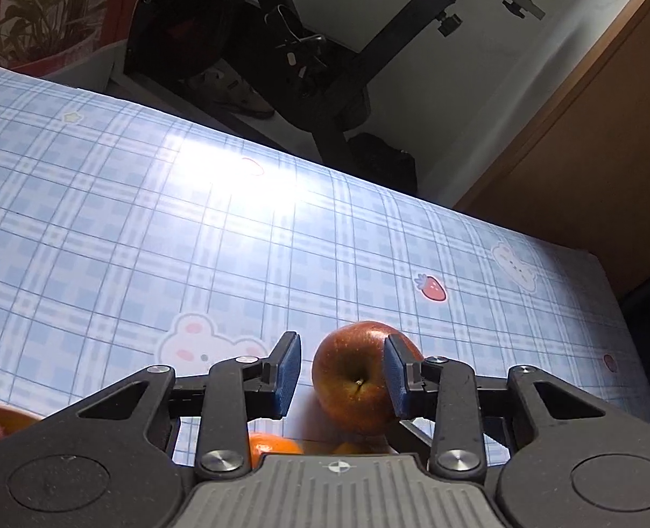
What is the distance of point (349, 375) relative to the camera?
6.77 inches

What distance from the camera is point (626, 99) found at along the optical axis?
0.35 metres

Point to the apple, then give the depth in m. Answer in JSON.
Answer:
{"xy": [348, 393], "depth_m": 0.170}

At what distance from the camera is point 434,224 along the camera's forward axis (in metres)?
0.37

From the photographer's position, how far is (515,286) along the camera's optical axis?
1.188 ft

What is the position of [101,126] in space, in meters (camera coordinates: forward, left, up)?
(0.268, 0.176, 0.105)

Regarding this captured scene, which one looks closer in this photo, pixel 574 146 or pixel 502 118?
pixel 574 146

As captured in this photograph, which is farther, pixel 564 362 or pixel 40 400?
pixel 564 362

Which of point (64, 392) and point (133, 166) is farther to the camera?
point (133, 166)

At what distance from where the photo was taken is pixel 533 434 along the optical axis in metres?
0.07

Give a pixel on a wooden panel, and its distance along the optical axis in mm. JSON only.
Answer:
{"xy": [643, 125], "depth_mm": 360}

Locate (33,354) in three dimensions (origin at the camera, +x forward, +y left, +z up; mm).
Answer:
(166, 152, -48)

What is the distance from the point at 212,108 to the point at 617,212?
0.99 metres

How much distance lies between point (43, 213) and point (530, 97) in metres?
0.69

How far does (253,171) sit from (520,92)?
609mm

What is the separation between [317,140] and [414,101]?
0.32m

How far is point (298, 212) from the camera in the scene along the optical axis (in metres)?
0.30

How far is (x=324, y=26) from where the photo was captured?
97.5 centimetres

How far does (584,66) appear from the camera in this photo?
0.37m
